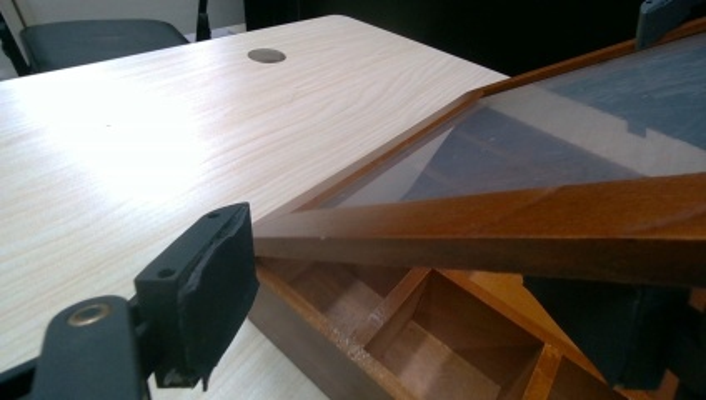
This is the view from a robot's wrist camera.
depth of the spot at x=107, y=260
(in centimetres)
21.7 cm
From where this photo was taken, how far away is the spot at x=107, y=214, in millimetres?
245 mm
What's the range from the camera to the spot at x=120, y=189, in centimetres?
26.3 cm
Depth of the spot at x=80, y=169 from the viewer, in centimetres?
27.3 cm
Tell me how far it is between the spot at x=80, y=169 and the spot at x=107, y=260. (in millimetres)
101 mm
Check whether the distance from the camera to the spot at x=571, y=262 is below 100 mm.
yes
